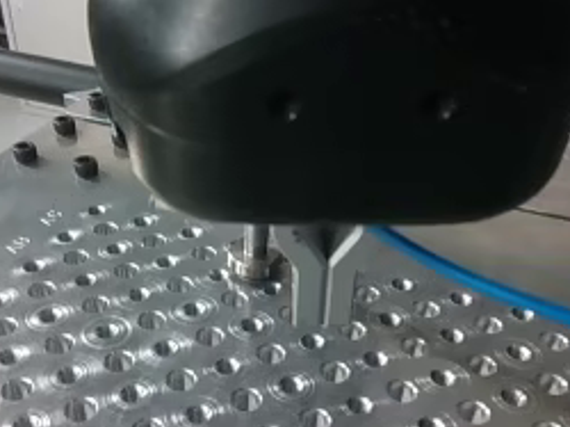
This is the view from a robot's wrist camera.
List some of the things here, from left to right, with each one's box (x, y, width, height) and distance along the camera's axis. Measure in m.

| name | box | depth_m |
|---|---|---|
| black socket head bolt | [11, 142, 28, 25] | 0.297 |
| black socket head bolt | [52, 114, 26, 23] | 0.320 |
| black socket head bolt | [73, 155, 27, 25] | 0.289 |

